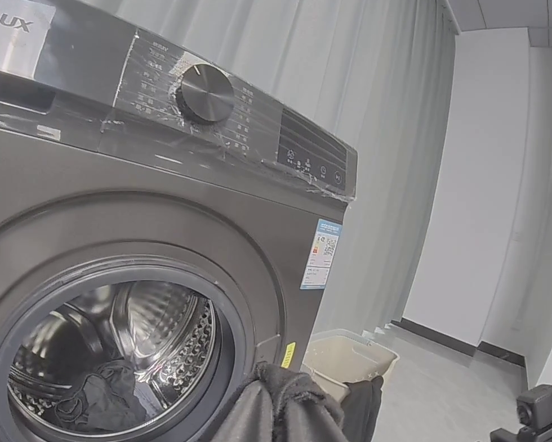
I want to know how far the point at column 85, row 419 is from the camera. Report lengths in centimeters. I'd say 36.7 centimeters.
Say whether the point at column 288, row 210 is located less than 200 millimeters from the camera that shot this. no
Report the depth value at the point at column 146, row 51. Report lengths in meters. About 0.230 meters from the camera.
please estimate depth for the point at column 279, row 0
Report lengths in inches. The depth is 36.9 inches.
